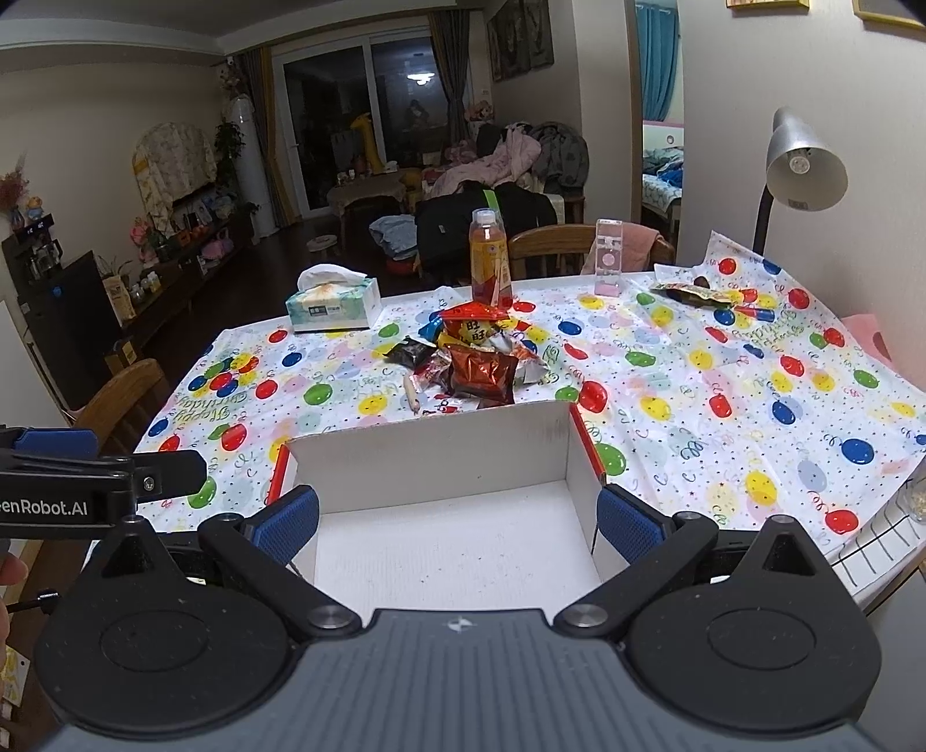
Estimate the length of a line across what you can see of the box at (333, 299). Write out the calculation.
True size ~ 8.5 cm
Endpoints: (331, 283), (337, 329)
Apparent size = sqrt((337 - 331)**2 + (329 - 283)**2) = 46 px
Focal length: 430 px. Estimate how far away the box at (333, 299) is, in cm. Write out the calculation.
Distance from the camera = focal length * true size / apparent size = 430 * 8.5 / 46 = 79.5 cm
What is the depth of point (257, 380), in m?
0.671
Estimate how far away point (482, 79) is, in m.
3.954
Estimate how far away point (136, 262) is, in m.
2.548
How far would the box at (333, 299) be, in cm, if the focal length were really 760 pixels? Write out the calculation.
Distance from the camera = focal length * true size / apparent size = 760 * 8.5 / 46 = 140.4 cm
